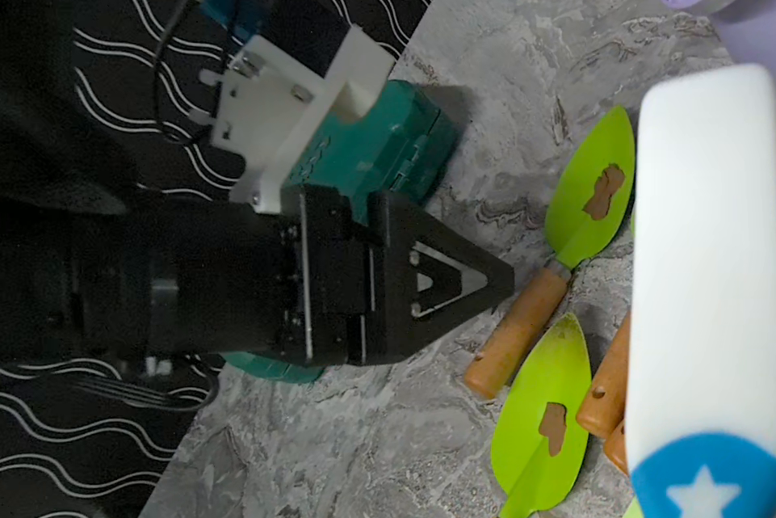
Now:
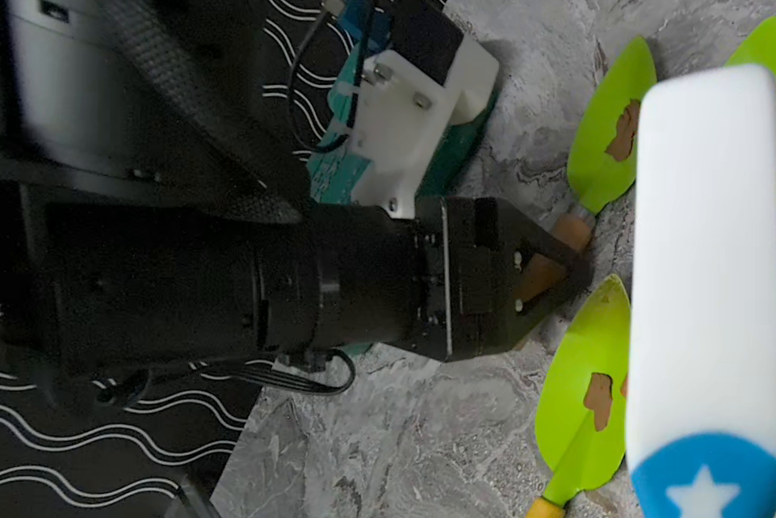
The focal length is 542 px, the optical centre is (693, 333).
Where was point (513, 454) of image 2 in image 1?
[468, 479]
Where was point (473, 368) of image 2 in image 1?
[430, 398]
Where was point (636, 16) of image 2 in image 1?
[594, 78]
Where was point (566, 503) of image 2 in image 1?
out of view
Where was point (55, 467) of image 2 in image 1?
out of view
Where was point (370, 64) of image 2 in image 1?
moved
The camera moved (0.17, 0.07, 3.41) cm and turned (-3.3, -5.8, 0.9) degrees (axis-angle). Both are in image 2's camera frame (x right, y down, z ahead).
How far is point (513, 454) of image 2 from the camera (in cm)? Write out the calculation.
Match in image 1: (468, 479)
Lens distortion: small, but non-square pixels can throw off triangulation
Depth ≈ 31.2 cm
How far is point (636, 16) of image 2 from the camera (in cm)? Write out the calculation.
Match in image 1: (594, 78)
Lens distortion: small, but non-square pixels can throw off triangulation
Depth ≈ 38.1 cm
